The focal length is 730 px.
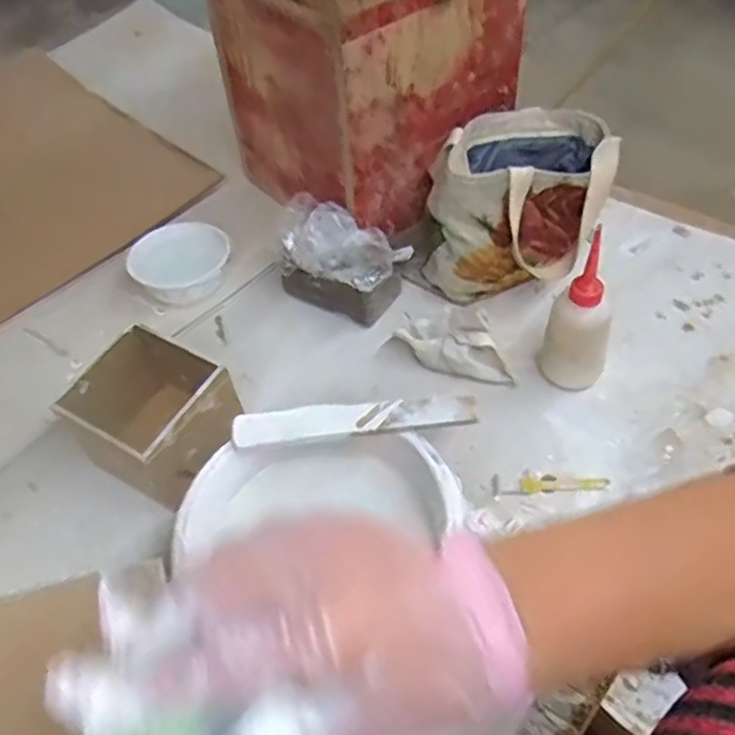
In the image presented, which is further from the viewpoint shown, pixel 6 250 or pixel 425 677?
pixel 6 250

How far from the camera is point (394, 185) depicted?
0.810 metres

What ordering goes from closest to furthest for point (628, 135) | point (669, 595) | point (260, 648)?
point (260, 648) < point (669, 595) < point (628, 135)

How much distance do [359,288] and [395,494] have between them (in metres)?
0.231

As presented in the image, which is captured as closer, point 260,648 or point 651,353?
point 260,648

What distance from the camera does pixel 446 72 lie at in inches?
30.41

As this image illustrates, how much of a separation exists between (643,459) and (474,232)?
0.909 feet

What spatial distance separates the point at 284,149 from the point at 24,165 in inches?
16.55

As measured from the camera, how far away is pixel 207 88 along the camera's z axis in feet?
3.695

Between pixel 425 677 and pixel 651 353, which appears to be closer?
pixel 425 677

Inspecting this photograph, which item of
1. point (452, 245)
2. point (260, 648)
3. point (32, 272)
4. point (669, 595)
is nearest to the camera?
point (260, 648)

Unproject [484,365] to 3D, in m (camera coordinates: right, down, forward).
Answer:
(0.118, -0.002, 0.736)

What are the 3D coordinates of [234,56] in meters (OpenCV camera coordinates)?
(-0.151, -0.351, 0.829)

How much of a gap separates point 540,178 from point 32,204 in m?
0.659

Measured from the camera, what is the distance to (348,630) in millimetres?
227

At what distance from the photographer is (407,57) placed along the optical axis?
2.373 feet

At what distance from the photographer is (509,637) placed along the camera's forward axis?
247mm

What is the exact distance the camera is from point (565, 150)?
822 millimetres

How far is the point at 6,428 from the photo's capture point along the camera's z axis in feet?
2.478

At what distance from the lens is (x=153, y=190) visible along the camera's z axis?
0.959m

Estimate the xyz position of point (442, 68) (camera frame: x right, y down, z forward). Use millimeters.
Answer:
(78, -311, 765)

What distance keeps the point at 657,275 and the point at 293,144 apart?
438 millimetres

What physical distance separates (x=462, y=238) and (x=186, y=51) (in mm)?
731
